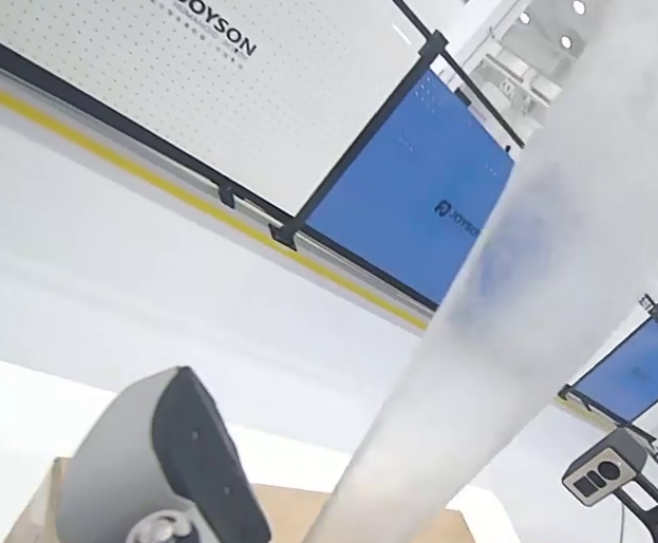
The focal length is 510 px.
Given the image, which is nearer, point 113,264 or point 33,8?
point 113,264

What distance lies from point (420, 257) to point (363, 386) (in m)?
1.043

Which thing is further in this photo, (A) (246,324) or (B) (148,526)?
(A) (246,324)

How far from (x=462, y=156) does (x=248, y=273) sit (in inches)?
48.21

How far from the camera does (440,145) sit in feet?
8.519

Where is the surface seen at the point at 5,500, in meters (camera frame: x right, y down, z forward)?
(-0.232, 0.163, 0.385)

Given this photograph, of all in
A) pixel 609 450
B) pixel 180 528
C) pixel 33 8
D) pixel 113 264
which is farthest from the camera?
pixel 33 8

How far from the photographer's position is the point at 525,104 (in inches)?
228.95

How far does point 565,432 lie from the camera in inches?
130.65

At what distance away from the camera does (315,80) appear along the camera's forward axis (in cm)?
236.8

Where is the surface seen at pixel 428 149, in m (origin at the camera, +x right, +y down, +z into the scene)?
(0.488, -0.598, 2.600)

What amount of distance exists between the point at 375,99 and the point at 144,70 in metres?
0.911

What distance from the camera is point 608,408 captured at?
3964mm

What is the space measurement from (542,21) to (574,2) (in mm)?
440

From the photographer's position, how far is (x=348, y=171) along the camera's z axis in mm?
2617

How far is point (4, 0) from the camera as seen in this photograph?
2.112 meters

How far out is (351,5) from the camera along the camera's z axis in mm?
2235

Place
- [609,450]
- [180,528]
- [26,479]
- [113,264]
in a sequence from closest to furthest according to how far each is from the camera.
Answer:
[180,528] < [609,450] < [26,479] < [113,264]

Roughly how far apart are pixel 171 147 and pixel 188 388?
8.079 ft

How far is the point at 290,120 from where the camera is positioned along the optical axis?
2.447 meters

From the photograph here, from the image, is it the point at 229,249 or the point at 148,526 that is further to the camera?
the point at 229,249

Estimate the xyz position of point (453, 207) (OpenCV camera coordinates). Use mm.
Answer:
(670, -353, 2788)

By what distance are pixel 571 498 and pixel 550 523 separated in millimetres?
469
